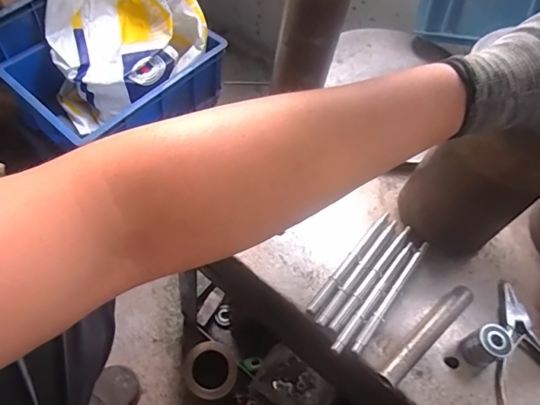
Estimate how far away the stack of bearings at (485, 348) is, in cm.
45.5
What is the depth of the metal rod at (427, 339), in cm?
47.1
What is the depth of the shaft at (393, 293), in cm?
49.9
